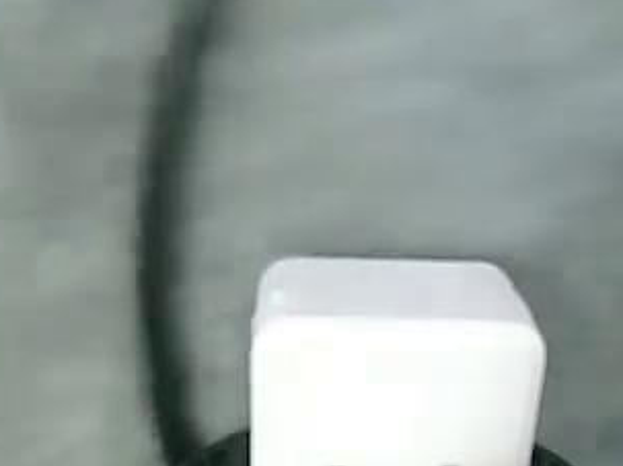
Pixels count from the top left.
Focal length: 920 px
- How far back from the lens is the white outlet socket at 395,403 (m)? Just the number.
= 0.100
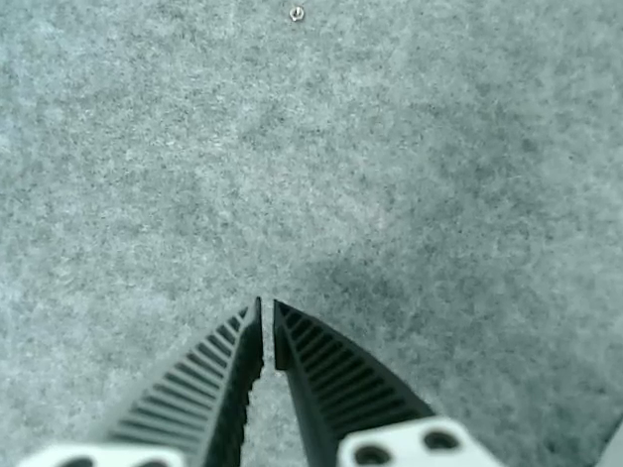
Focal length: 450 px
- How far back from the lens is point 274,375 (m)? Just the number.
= 0.160
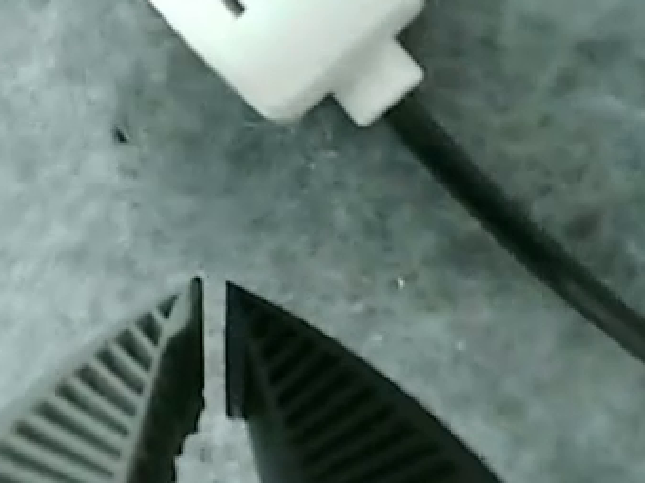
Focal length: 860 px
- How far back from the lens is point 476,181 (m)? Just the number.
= 0.127
